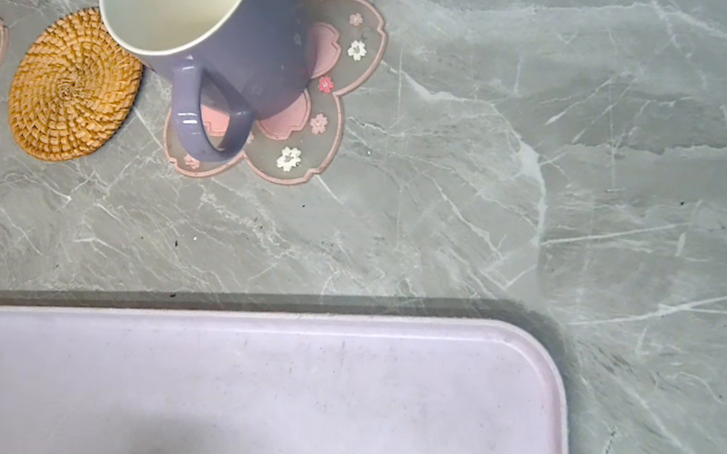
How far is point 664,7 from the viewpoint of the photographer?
10.70 inches

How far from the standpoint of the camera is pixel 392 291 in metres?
0.286

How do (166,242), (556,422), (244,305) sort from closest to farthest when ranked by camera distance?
1. (556,422)
2. (244,305)
3. (166,242)

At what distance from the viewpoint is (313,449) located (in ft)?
0.915

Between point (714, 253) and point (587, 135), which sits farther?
point (587, 135)

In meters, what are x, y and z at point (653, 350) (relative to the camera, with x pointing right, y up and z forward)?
(0.136, -0.054, 0.241)

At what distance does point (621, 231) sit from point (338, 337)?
0.154m

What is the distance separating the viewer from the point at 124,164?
35.9 cm

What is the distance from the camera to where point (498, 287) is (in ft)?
0.883

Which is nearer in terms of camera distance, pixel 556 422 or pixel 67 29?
pixel 556 422

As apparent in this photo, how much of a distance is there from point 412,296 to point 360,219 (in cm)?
5.0

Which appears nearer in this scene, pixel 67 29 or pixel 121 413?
pixel 121 413

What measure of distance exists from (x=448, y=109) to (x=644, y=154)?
0.107m

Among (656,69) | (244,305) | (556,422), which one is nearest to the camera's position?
(556,422)

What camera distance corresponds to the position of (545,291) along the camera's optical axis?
0.262 m

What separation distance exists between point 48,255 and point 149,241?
0.240ft

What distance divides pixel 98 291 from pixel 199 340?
79mm

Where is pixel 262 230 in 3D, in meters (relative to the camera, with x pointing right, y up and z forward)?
(-0.058, -0.001, 0.318)

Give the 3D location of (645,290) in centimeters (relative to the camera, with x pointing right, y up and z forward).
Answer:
(13.6, -2.8, 24.7)

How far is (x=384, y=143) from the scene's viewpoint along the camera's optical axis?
307mm

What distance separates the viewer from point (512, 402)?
9.96 inches

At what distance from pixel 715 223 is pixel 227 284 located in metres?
0.260

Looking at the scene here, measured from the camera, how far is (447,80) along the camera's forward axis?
303mm
